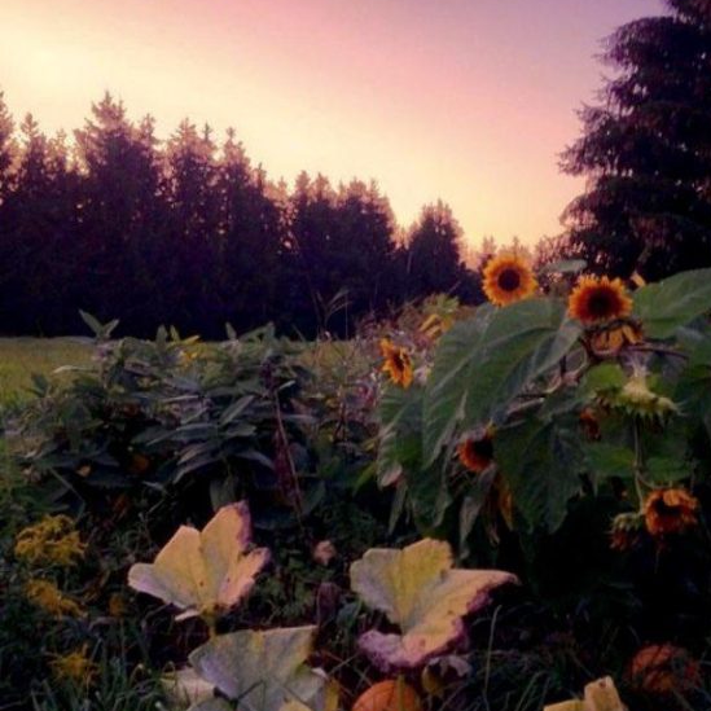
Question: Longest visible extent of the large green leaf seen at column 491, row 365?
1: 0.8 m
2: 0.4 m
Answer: 2

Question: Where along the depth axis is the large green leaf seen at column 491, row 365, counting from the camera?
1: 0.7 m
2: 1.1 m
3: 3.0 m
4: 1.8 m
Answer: 3

